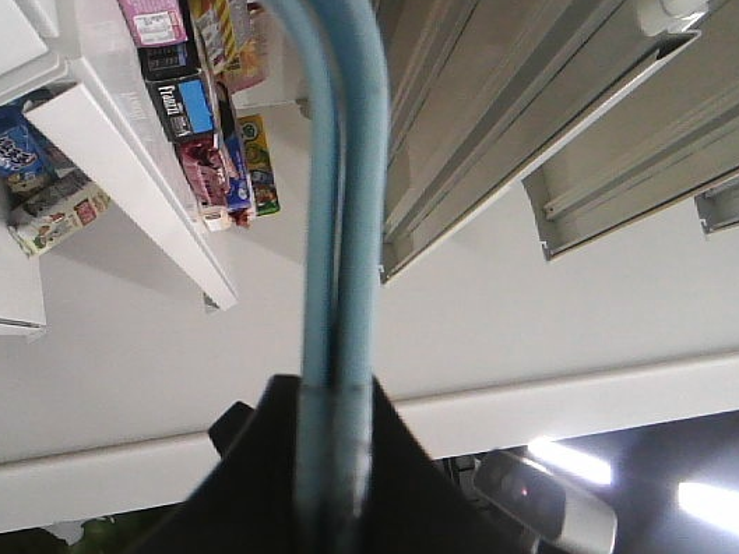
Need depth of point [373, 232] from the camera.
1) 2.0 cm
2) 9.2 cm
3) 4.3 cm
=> 2)
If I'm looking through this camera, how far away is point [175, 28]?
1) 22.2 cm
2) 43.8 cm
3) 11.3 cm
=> 2)
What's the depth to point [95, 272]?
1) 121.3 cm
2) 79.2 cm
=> 1)
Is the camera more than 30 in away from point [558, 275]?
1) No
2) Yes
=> 2)
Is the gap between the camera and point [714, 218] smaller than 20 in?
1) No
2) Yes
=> 1)
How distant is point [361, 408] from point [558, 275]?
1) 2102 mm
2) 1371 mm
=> 2)
